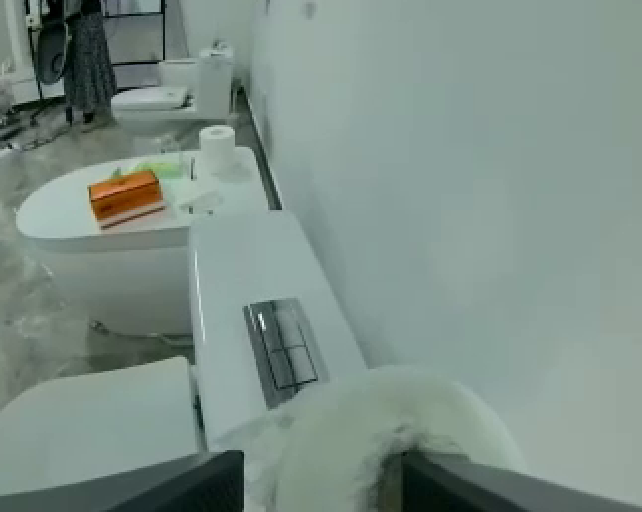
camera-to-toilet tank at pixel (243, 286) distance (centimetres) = 24.7
